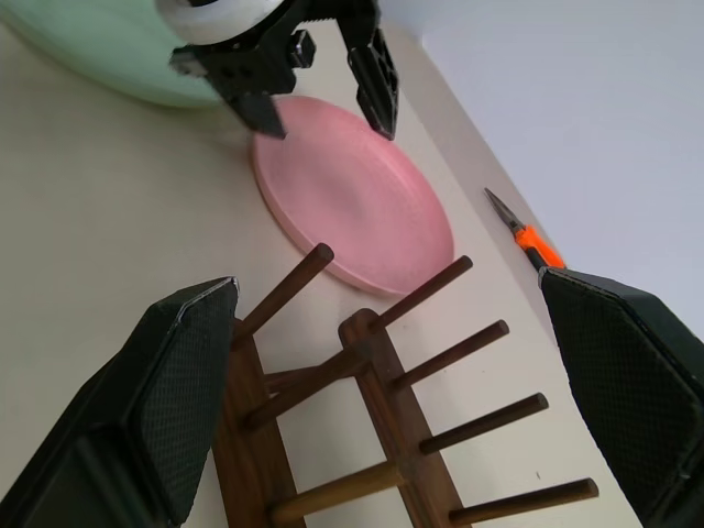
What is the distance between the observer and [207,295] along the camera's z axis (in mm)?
83

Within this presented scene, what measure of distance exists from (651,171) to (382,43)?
1.597 ft

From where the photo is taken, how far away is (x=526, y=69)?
25.27 inches

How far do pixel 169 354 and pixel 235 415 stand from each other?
0.416 ft

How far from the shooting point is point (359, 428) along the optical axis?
0.774 feet

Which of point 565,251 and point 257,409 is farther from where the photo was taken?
point 565,251

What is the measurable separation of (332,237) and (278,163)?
0.066 metres

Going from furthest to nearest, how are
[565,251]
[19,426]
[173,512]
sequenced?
[565,251]
[19,426]
[173,512]

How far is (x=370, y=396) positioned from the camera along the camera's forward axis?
0.797 feet

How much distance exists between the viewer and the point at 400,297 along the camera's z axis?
0.322m

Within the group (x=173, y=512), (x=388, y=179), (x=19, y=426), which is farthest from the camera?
(x=388, y=179)

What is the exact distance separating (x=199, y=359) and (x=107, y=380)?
0.70 inches

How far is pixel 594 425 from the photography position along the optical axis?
82mm

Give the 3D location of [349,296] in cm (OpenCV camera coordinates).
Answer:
(0.1, 2.1, 28.9)

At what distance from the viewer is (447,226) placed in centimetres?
40.8

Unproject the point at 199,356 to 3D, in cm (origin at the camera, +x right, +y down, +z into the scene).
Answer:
(-2.6, 1.7, 7.7)

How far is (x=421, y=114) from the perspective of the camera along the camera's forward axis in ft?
1.870

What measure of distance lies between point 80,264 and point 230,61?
4.41 inches

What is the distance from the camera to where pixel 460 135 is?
2.053 ft

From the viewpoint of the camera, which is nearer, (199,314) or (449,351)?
(199,314)

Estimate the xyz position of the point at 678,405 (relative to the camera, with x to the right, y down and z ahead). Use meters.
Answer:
(0.048, 0.020, 0.062)

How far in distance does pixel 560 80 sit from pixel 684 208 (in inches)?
9.41

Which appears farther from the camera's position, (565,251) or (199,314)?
(565,251)
